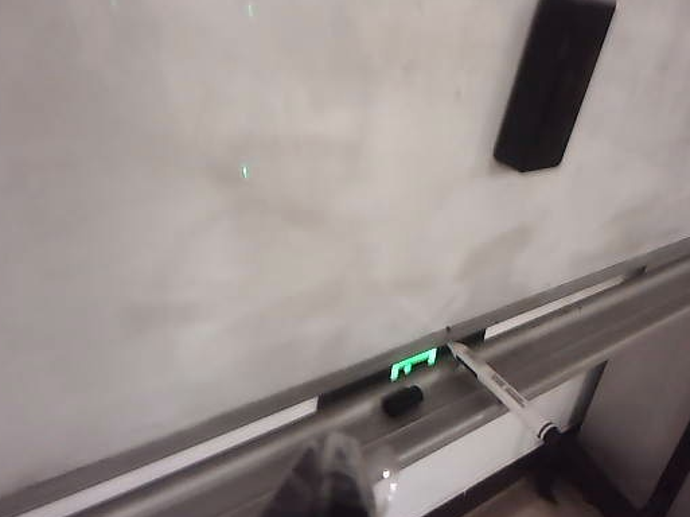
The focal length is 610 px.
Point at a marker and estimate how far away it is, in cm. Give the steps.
Pixel: (499, 388)
Opposite edges: (453, 342), (553, 438)
Size in the image = √((553 − 453)² + (438 − 342)²) = 139 px
Physical size ≈ 11.2 cm
Depth = focal length × physical size / size in the image = 610 × 11.2 / 139 = 49.2 cm
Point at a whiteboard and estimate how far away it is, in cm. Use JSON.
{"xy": [222, 183], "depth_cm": 31.5}
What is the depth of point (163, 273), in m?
0.32
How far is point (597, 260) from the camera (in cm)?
64.5
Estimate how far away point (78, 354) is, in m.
0.31
